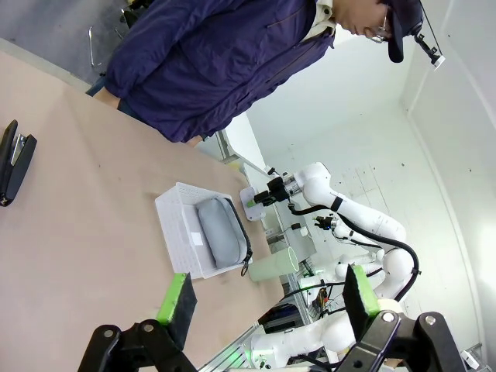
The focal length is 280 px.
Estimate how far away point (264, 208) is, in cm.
112.9
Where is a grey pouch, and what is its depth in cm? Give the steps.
Location: (226, 235)
Edges: (212, 198), (237, 264)
Span in pixels = √((237 - 212)² + (264 - 198)²) = 71 px
Actual span ≈ 18.0 cm
Distance = focal length · actual span / span in pixels = 280 · 18.0 / 71 = 71.0 cm
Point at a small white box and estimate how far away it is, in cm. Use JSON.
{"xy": [188, 248], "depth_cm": 55.5}
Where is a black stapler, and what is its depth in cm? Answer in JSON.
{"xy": [16, 151], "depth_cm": 29.4}
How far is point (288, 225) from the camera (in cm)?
200.2
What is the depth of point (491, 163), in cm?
162.6
